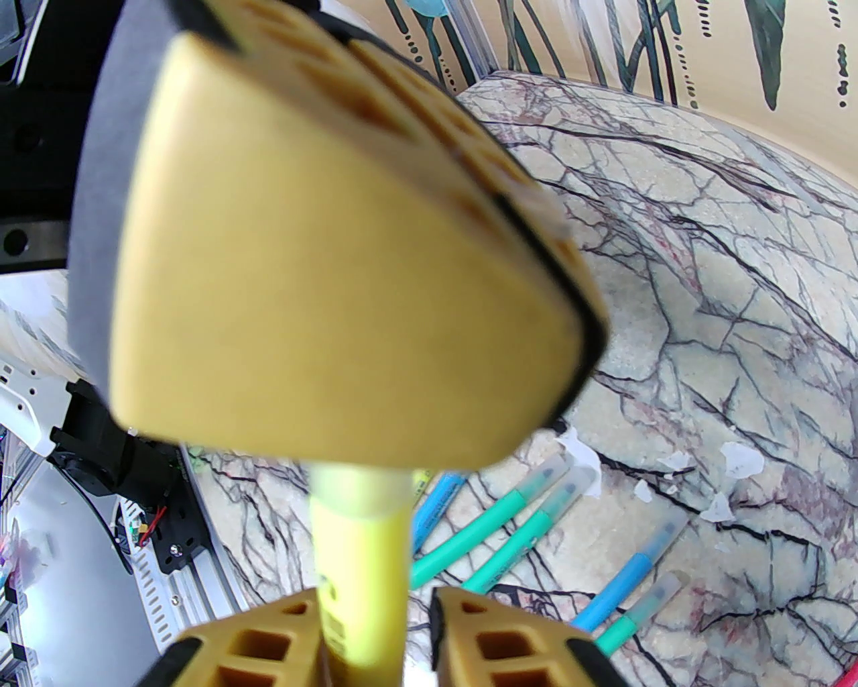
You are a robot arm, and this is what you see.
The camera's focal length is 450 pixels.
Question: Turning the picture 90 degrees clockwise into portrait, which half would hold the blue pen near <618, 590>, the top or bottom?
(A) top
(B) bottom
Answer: B

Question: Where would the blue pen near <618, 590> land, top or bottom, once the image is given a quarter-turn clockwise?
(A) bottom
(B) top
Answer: A

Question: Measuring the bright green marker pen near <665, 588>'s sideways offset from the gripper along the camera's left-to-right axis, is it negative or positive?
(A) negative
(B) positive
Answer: B

